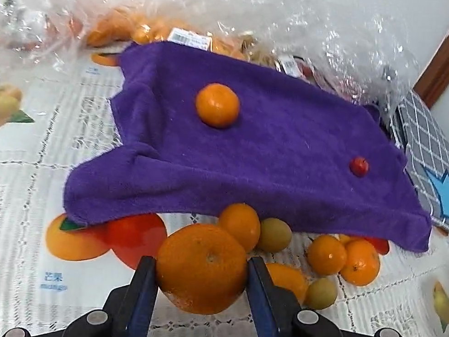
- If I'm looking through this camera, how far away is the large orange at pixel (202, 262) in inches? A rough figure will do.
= 4
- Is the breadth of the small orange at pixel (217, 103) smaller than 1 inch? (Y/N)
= N
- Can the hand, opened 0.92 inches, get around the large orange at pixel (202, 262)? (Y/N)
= N
